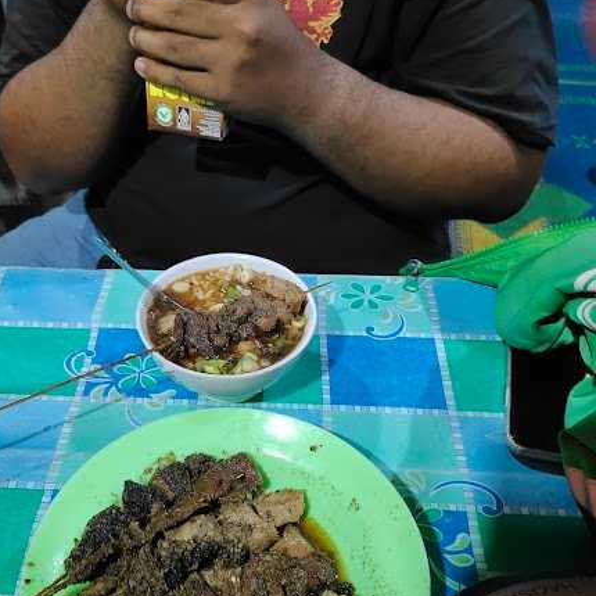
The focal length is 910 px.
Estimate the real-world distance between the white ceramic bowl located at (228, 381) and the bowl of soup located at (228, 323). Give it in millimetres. About 53 millimetres.
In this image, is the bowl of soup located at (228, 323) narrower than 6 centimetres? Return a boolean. False
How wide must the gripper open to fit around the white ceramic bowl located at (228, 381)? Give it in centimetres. roughly 11.7 centimetres
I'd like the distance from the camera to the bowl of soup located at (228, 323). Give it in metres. About 0.666 metres from the camera.
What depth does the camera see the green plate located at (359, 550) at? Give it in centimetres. I'd estimate 58.2 centimetres.
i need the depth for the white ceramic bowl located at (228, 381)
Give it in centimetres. The white ceramic bowl located at (228, 381) sits about 63.3 centimetres away.
